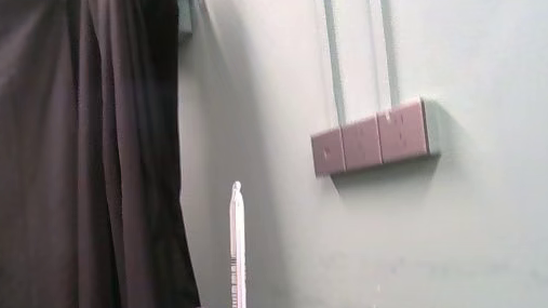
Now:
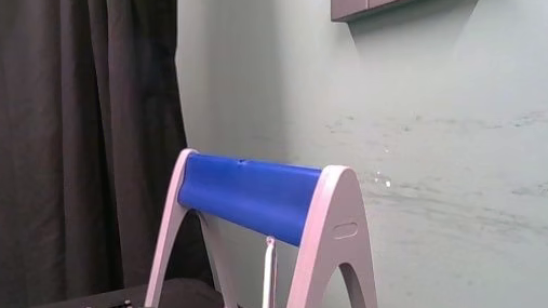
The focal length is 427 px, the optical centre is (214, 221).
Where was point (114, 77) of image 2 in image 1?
[127, 227]
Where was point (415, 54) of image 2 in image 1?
[391, 207]
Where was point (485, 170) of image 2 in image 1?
out of view
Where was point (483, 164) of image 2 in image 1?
[465, 305]
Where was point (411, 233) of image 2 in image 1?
out of view
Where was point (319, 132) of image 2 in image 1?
[315, 267]
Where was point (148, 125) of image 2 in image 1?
[158, 265]
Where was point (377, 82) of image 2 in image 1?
[362, 227]
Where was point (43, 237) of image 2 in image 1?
out of view
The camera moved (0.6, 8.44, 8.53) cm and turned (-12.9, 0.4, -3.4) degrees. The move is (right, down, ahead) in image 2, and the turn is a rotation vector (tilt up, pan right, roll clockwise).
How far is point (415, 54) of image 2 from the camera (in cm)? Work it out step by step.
Same point in image 1: (391, 207)
Lens distortion: small
With the camera's turn undone = (391, 207) rotated by (12.9, -0.4, 3.4) degrees = (396, 120)
Disparity in y = 120 − 54 = 66 px
Pixels from centre = 120 − 221 = -101 px
Depth = (focal length × move down − pixels from centre × move ahead) ÷ disparity = (427 × 8.44 − (-101) × 8.53) ÷ 66 = (3603.88 − (-861.53)) ÷ 66 = 4465.41 ÷ 66 = 67.7 cm
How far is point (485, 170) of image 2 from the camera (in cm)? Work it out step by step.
Same point in image 1: out of view, so can't triangulate
Depth by eye ≈ 59.6 cm
